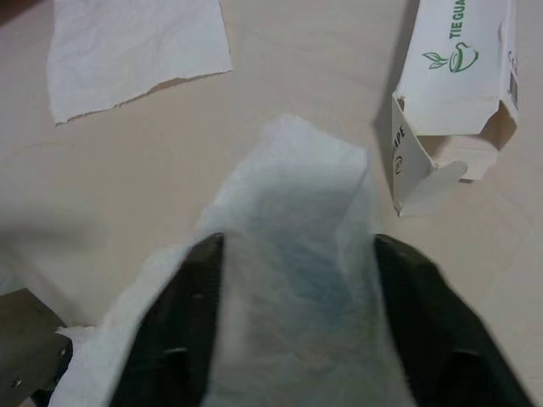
Which is the more faraway one, the point at 295,314 or the point at 165,184?
Options: the point at 165,184 | the point at 295,314
=> the point at 165,184
How much distance separates the camera from the crumpled white tissue near 289,196?
Options: 5.0 in | 20.5 in | 10.1 in | 41.6 in
=> 5.0 in
Estimate how far from the lens the point at 250,295 is.
Options: 4.3 in | 6.3 in | 13.1 in | 9.1 in
=> 4.3 in
Tell me the distance from the viewpoint to the point at 118,328.
Options: 8.2 in | 4.6 in
=> 4.6 in
Let me know the depth of the point at 287,154.
Options: 11.1 in | 5.3 in | 2.6 in | 1.2 in
=> 5.3 in
Is the point at 292,59 farther from the camera than the point at 274,178, or is it the other way around?
Options: the point at 274,178 | the point at 292,59
=> the point at 292,59
